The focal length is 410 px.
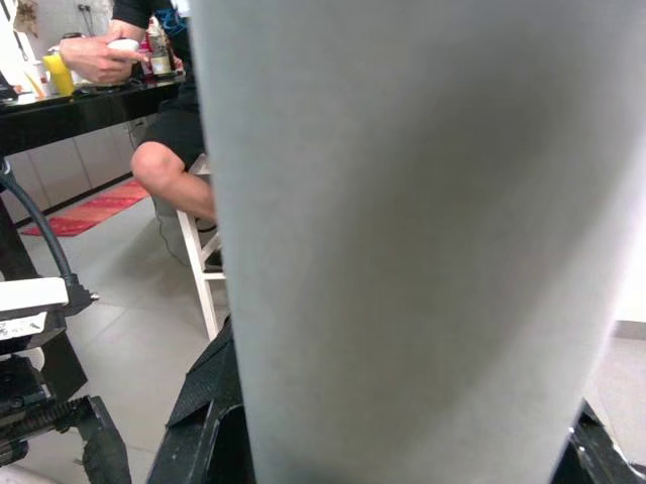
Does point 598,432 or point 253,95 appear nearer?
point 253,95

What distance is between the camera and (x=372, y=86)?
41 millimetres

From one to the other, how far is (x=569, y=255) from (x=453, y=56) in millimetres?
25

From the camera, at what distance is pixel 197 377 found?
0.072m

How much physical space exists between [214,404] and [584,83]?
65 mm

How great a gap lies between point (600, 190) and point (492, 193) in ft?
0.039

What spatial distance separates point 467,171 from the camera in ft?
0.138

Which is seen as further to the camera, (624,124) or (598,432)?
(598,432)

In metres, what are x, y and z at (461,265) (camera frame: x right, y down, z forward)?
(0.015, 0.003, 0.046)

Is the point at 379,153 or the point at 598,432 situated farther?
the point at 598,432

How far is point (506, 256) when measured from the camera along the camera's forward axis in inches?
1.78

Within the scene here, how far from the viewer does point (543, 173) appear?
4.2 cm

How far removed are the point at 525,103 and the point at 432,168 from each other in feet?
0.036

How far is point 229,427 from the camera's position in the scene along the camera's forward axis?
6.3 centimetres

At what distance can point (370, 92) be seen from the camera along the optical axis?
0.134 feet

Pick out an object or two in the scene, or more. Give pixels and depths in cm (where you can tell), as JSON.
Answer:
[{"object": "seated person", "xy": [167, 151]}, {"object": "leg", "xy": [404, 232], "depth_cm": 4.5}]

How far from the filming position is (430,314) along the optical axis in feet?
0.158

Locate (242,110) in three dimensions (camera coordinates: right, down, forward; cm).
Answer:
(-0.9, -1.4, 4.4)
